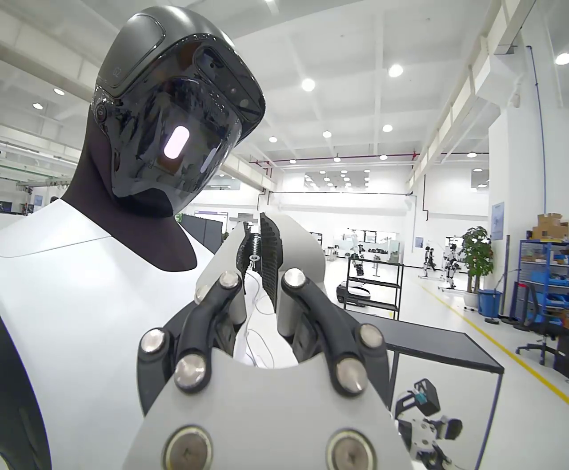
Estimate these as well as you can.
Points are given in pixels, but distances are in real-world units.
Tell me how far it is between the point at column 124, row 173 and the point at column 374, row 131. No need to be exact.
~6804 mm
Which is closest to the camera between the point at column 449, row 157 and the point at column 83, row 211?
the point at column 83, row 211
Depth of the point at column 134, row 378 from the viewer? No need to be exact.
~168 mm
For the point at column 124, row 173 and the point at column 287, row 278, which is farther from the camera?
the point at column 124, row 173
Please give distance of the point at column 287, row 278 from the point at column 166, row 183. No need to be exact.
~239 mm
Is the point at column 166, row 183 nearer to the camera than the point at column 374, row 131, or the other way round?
the point at column 166, row 183
